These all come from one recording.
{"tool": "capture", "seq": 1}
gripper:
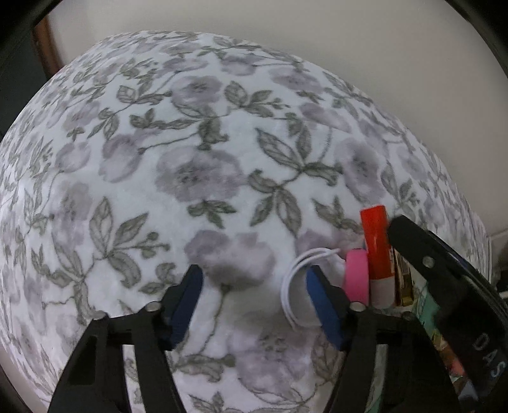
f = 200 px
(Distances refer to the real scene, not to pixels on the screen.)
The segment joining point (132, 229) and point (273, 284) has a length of 4.5 inches.
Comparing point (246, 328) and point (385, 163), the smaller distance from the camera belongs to point (246, 328).
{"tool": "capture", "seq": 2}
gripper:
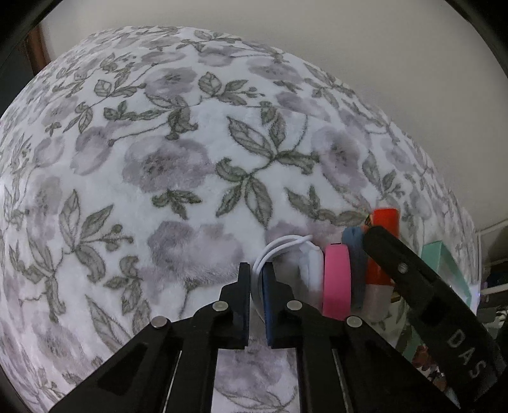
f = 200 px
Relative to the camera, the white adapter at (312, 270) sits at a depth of 4.9 inches.
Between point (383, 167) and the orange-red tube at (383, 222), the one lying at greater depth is point (383, 167).
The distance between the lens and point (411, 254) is 3.0 inches.
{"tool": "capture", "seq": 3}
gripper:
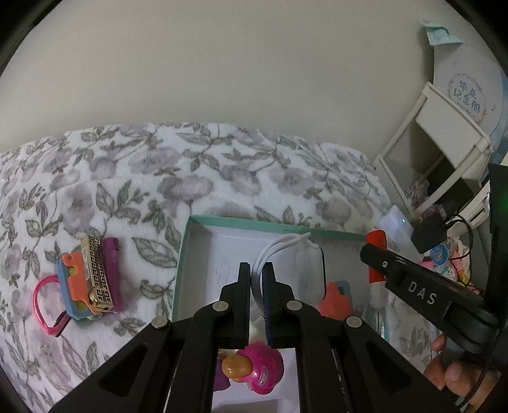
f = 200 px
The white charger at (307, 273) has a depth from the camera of 5.4 inches.
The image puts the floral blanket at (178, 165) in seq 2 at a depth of 5.6 inches.
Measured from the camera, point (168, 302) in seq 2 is 4.5 inches away.
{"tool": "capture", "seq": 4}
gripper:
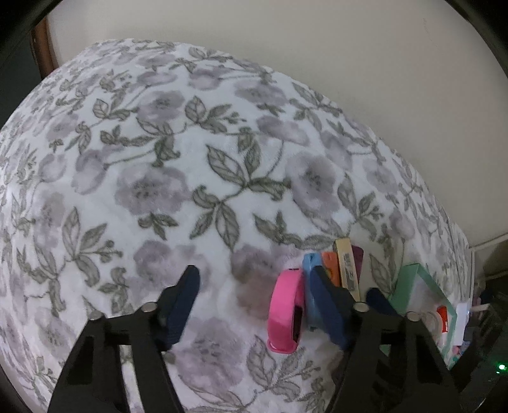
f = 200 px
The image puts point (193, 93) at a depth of 8.3 inches.
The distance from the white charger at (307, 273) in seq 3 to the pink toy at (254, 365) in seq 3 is 3.0 inches.
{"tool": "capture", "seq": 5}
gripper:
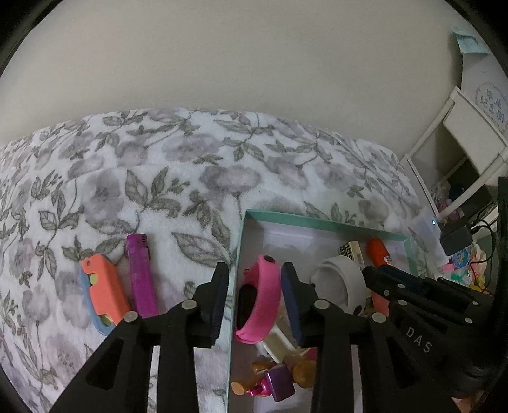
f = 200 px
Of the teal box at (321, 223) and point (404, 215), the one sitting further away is point (404, 215).
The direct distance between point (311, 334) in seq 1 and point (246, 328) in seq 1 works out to 2.0 inches.
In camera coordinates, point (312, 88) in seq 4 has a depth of 11.2 inches.
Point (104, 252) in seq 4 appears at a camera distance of 5.3 inches.
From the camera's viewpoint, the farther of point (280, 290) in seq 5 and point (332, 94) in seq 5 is point (332, 94) in seq 5.
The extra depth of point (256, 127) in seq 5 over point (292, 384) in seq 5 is 7.5 inches.
